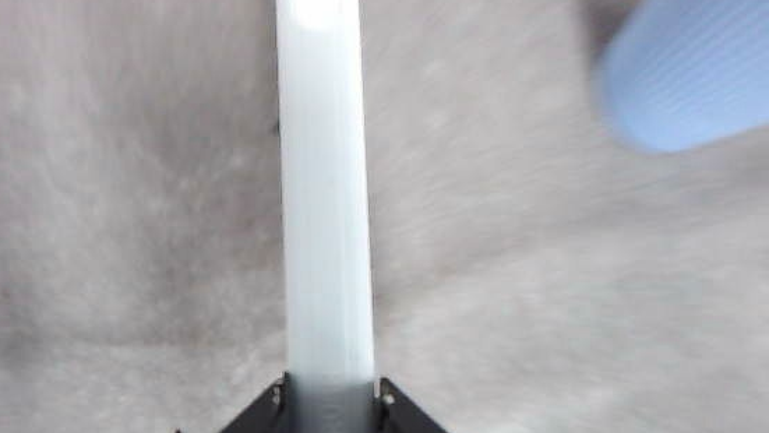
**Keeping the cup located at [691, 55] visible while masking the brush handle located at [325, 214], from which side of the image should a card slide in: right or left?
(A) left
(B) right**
A

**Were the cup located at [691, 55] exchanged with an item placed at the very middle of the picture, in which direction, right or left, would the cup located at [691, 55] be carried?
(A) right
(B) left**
B

